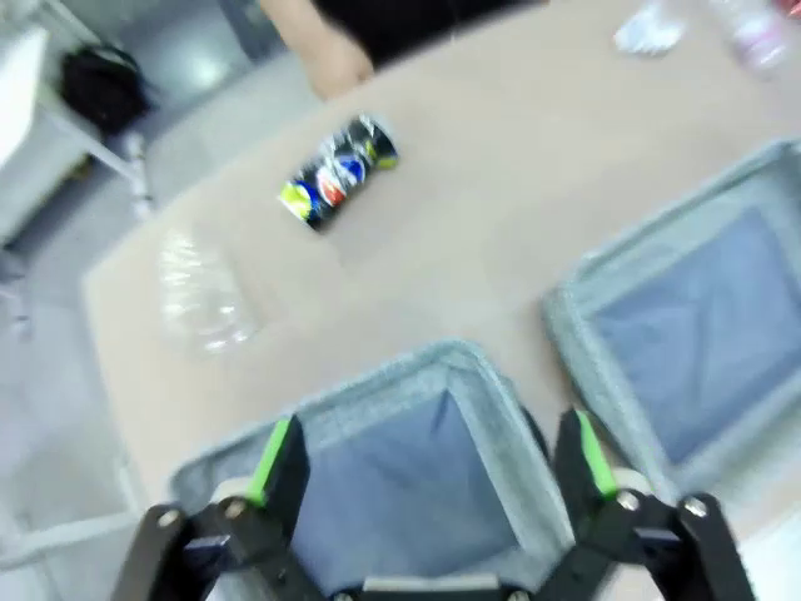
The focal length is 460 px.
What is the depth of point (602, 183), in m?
0.38
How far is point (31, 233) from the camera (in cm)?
174.5
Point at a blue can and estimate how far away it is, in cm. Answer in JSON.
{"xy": [338, 175], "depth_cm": 37.6}
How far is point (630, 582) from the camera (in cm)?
31.6
